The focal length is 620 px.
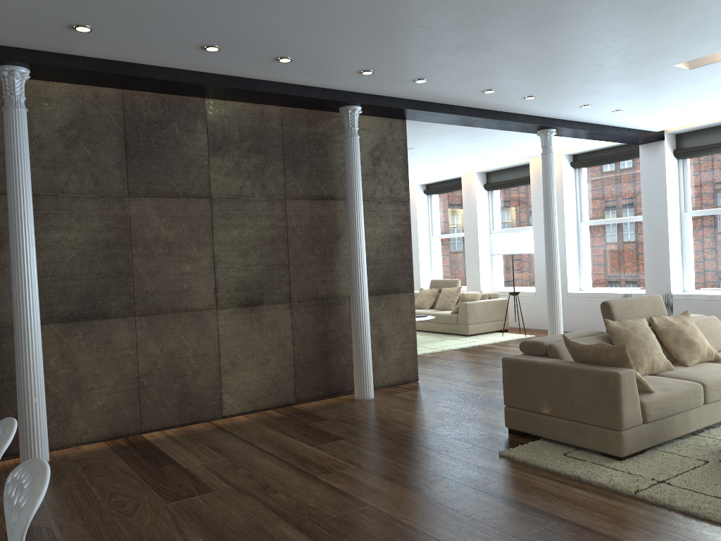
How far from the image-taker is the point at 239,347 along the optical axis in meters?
5.77

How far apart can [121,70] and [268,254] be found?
204 centimetres

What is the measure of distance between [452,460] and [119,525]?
2.09 metres

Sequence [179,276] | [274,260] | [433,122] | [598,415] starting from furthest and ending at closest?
[433,122]
[274,260]
[179,276]
[598,415]

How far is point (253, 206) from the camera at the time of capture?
19.3 feet

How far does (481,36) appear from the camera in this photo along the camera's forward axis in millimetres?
4672

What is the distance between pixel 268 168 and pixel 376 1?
2.37 meters

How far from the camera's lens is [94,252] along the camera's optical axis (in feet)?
16.7

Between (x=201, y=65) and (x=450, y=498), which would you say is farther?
(x=201, y=65)

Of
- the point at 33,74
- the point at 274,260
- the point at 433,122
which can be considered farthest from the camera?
the point at 433,122

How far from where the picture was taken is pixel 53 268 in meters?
4.91

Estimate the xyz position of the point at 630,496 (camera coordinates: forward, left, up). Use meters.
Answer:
(3.44, -1.49, -1.24)

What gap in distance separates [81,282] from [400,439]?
9.29 feet

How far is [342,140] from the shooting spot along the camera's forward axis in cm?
643

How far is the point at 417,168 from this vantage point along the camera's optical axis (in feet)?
37.2

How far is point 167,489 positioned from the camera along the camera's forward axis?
3.90m

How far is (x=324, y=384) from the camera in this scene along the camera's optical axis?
627 centimetres

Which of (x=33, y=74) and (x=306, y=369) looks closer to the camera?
(x=33, y=74)

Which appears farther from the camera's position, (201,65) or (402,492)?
(201,65)

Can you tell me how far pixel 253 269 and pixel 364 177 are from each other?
1.60 m

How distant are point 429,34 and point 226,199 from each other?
7.71 feet

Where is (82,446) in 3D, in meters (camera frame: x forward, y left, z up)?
(5.00, 2.23, -1.41)

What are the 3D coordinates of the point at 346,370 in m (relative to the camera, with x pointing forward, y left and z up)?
(6.42, 0.14, -1.02)
